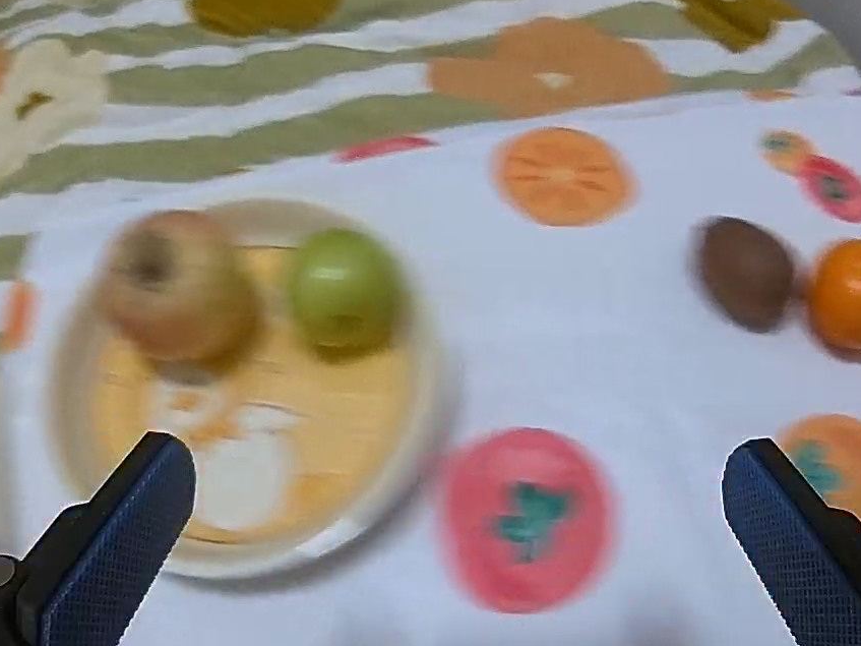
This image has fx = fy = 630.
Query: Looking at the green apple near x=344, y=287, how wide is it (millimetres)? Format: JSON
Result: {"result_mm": 51}
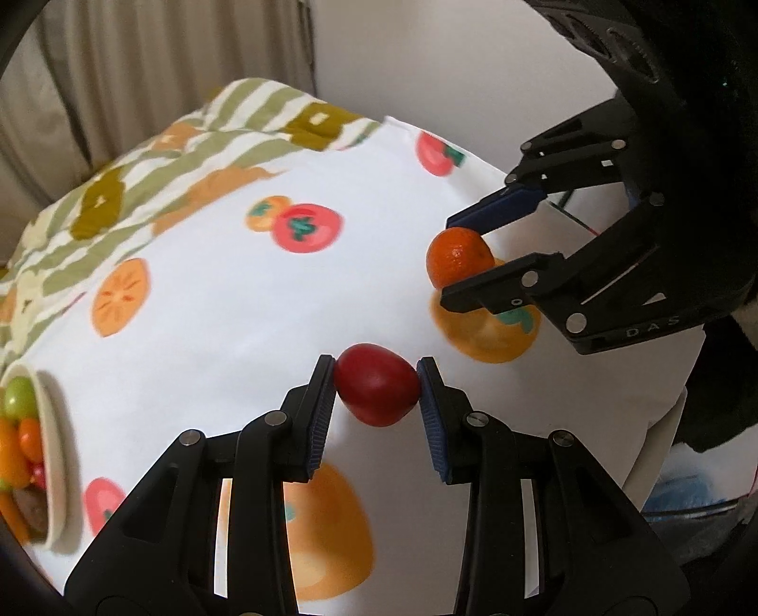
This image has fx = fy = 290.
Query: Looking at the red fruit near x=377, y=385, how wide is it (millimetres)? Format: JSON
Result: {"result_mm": 35}
